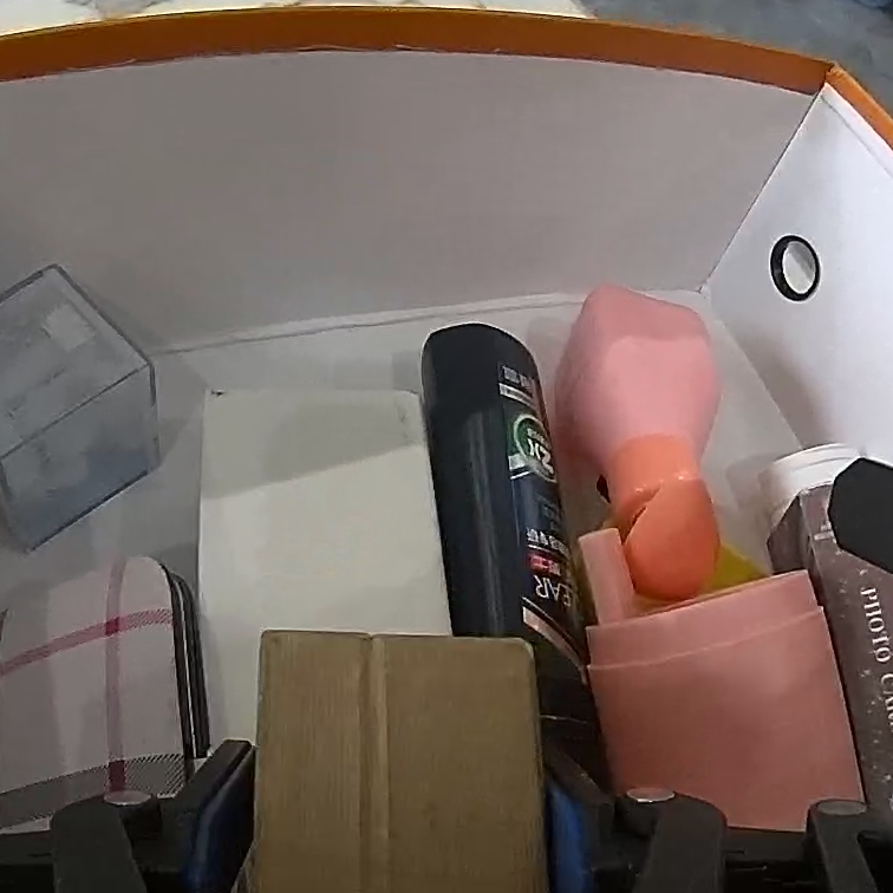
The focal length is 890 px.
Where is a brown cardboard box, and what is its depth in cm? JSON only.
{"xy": [393, 767], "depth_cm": 11.0}
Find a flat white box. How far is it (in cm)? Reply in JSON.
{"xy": [317, 519], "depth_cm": 20.6}
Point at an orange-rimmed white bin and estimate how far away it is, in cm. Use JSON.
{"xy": [275, 40], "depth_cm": 17.2}
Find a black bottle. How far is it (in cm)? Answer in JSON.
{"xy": [500, 495], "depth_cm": 21.6}
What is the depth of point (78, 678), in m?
0.174
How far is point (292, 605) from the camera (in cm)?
19.3
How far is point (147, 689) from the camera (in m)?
0.171
